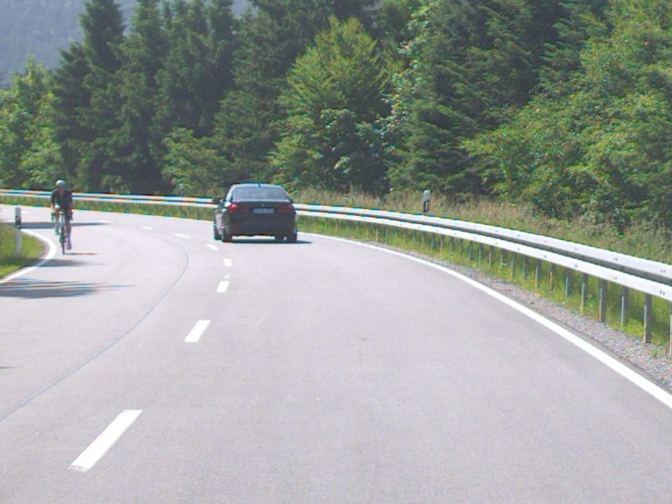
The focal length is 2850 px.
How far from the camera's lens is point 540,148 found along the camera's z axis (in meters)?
75.5

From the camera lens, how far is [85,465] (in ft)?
50.6

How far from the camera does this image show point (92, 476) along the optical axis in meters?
14.9

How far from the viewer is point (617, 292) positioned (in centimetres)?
3342

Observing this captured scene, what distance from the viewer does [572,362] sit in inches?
932

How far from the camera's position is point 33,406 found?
19.5 metres

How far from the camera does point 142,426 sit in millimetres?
17799

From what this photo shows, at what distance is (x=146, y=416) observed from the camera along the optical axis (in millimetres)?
18544

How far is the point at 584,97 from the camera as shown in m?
75.9
